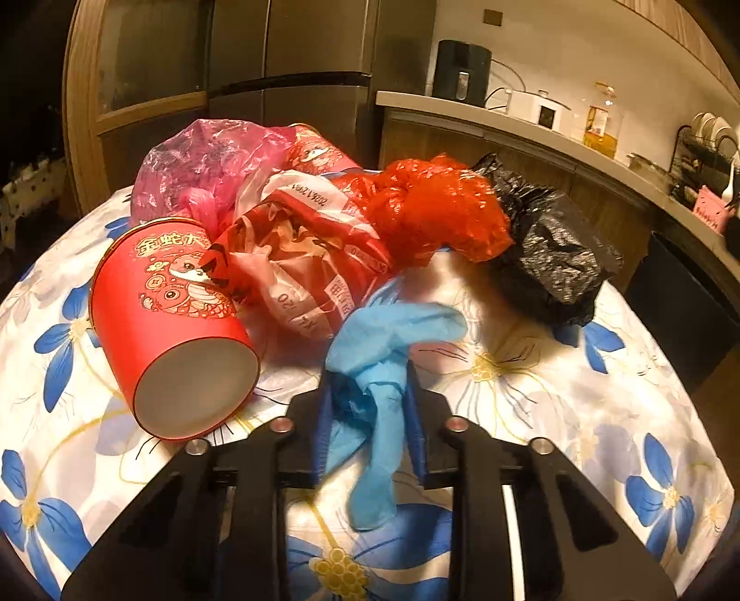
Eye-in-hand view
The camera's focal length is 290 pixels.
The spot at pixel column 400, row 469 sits 10 centimeters from the camera.
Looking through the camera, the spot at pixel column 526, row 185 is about 15 centimeters away.
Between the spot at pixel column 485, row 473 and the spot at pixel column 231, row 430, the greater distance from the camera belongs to the spot at pixel column 231, row 430.
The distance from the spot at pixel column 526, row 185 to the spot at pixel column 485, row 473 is 17 centimeters.
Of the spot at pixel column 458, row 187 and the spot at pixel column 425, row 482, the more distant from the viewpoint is the spot at pixel column 458, row 187.
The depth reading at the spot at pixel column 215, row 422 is 9 centimeters.
